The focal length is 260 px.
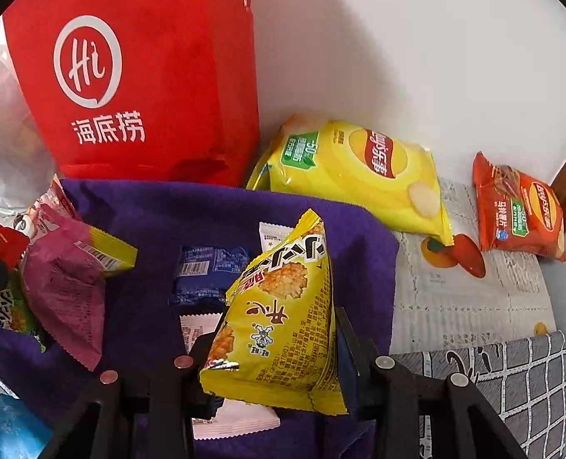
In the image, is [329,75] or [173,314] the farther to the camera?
[329,75]

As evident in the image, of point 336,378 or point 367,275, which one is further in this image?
point 367,275

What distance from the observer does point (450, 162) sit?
0.876 feet

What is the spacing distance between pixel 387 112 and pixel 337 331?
0.784 feet

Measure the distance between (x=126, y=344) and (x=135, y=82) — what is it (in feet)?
0.590

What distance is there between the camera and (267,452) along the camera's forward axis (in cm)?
10.2

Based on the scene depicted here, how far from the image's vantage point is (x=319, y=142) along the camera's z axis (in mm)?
214

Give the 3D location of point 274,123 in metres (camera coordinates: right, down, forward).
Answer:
(-0.010, -0.118, 0.269)

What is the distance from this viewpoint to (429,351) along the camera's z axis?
141 millimetres

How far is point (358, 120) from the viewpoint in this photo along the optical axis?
0.253 meters

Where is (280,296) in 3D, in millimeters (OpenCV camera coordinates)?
(-1, 24, 89)

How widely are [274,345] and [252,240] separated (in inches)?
4.45

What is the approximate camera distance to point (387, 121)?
0.247 metres

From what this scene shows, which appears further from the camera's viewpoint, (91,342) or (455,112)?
(455,112)

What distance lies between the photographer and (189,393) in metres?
0.064

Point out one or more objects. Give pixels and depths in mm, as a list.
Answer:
- blue packet [205,273]: 165 mm
- yellow rice-cracker packet [280,319]: 83 mm
- pink packet [67,290]: 120 mm

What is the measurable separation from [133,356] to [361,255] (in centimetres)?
17.0

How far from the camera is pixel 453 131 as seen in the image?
23.6cm
